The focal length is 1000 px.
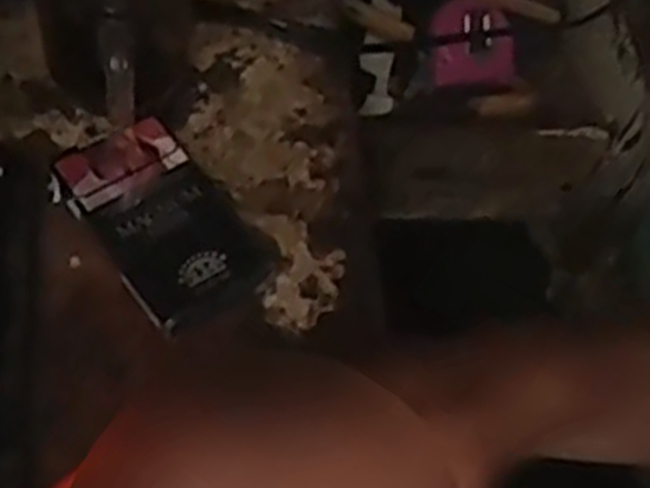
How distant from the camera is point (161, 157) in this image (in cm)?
43.7

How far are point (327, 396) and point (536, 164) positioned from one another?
0.361 metres

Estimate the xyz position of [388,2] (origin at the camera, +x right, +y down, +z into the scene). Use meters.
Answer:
(0.041, -0.157, 0.656)

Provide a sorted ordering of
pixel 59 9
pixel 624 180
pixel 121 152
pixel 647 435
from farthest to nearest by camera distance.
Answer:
pixel 624 180
pixel 121 152
pixel 59 9
pixel 647 435

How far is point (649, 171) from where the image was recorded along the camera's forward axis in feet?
1.882

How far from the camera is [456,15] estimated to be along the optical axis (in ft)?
2.031

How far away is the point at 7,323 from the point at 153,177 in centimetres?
8.8

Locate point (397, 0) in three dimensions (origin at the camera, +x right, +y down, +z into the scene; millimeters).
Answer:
(47, -157, 650)

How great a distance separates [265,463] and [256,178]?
21.3 centimetres

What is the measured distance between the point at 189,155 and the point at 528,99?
252 millimetres

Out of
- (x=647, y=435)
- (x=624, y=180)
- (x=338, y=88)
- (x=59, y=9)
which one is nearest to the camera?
(x=647, y=435)

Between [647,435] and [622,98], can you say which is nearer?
[647,435]

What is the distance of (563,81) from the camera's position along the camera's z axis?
0.611 m

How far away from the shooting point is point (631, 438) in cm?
32.4

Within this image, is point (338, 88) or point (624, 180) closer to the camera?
point (338, 88)

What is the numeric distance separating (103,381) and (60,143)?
0.120 m

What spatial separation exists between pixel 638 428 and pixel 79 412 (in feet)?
0.683

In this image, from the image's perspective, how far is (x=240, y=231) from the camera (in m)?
0.430

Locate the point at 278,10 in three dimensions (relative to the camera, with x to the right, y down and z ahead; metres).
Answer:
(-0.024, -0.118, 0.505)

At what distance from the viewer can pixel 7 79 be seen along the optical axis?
46.6 centimetres

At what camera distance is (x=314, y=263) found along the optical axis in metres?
0.439

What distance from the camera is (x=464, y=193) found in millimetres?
604

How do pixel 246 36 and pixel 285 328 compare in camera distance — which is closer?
pixel 285 328
